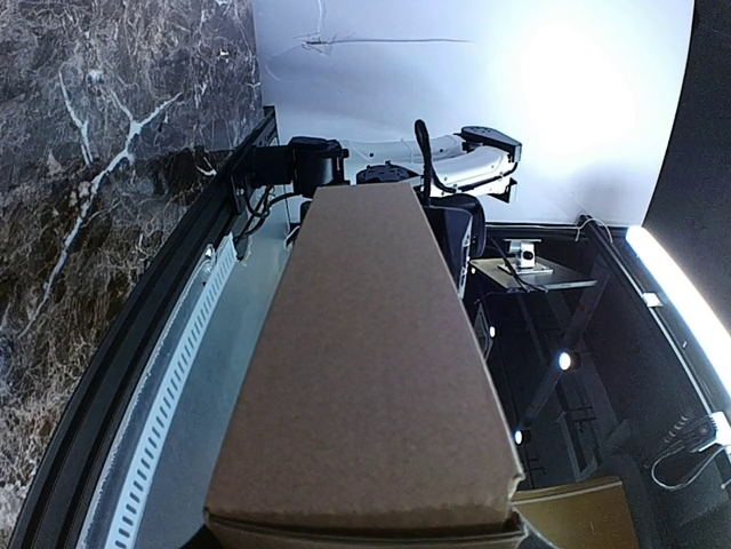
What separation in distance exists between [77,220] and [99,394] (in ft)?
0.405

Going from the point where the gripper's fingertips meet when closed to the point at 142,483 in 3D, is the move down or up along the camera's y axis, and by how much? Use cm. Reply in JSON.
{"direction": "down", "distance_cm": 11.9}

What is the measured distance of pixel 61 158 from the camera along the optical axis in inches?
7.60

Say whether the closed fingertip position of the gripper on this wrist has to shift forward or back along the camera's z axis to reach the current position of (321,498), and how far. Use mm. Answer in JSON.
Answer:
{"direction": "back", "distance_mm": 37}

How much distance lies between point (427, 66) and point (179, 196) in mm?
544

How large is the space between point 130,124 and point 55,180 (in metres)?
0.102

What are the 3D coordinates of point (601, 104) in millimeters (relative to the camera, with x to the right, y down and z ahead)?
(535, -373, 684)

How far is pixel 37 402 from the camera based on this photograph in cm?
16.8

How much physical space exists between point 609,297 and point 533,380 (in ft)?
5.086

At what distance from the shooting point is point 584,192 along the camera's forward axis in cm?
81.6

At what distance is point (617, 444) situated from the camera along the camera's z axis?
107.26 inches

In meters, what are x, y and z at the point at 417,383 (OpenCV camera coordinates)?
(0.012, 0.022, 0.076)

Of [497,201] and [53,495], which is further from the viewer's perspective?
[497,201]

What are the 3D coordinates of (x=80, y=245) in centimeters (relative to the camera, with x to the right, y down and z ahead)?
(-18.6, -2.1, 21.9)

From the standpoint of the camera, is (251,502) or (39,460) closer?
(251,502)

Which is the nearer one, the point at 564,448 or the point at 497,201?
the point at 497,201

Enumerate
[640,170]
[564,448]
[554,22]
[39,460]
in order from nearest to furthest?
[39,460]
[554,22]
[640,170]
[564,448]

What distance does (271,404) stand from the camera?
73 mm

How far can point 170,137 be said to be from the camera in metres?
0.340

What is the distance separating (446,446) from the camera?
62 millimetres

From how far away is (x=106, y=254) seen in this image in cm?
25.0

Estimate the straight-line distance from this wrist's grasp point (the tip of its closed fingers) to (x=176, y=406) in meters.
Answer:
0.319

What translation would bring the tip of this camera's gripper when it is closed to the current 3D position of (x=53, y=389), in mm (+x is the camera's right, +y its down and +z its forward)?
(-190, 16, 92)

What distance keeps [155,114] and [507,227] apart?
0.786 meters

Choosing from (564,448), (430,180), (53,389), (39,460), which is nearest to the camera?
(39,460)

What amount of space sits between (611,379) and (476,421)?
3.930 metres

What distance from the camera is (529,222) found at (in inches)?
34.39
